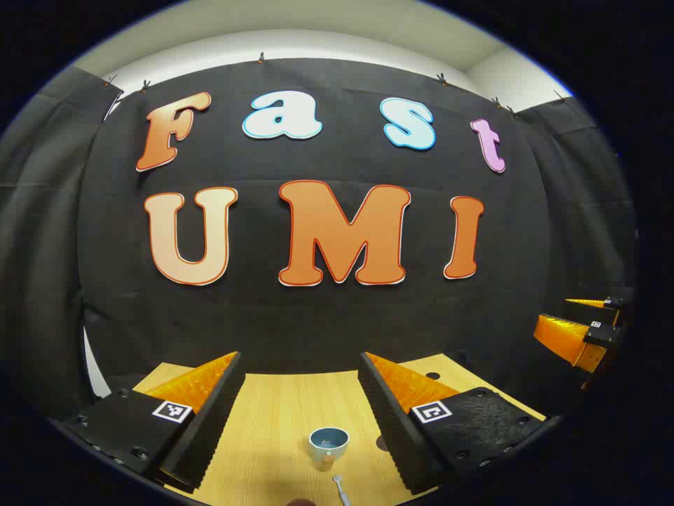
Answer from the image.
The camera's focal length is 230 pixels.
Which is farther away in this picture, the wooden desktop at 281,422 or the spot at 430,305? -> the spot at 430,305
Give me the range from the camera to the spot at 142,243. -> 50.6 cm
Give the depth of the spot at 326,160 relative to the camera. -> 59.7 cm
In terms of distance from the camera, by what margin does the spot at 458,256 exceed the spot at 175,280? -> 15.7 cm
In this picture, how far from the camera is the spot at 171,230? -> 52.3 cm
What's the z-distance of the spot at 327,199 from the camera? -> 60.1 cm
